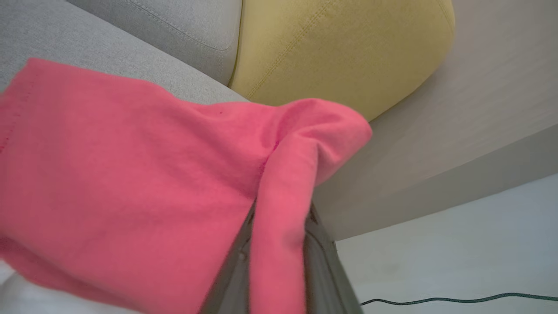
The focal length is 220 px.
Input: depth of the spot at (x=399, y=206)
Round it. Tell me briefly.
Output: 54 cm.
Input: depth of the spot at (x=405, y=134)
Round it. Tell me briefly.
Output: 46 cm.
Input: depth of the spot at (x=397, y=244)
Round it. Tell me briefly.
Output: 66 cm.
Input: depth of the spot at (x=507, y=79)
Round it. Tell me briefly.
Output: 34 cm.
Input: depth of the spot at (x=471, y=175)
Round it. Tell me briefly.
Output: 42 cm.
